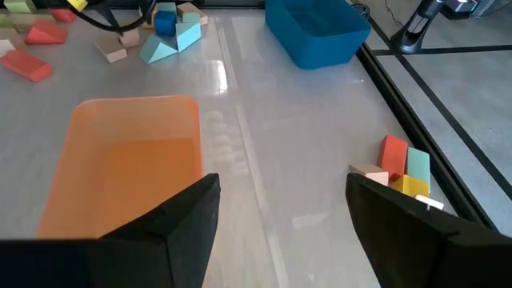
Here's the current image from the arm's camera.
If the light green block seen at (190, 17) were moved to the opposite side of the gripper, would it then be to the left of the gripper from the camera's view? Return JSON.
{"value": "no"}
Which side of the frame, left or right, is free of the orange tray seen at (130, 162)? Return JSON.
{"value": "right"}
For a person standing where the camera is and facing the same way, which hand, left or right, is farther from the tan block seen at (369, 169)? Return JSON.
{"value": "left"}
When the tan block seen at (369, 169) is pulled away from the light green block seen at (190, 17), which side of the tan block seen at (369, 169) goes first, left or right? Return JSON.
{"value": "right"}
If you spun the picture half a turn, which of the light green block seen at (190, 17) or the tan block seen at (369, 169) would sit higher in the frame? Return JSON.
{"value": "the tan block"}
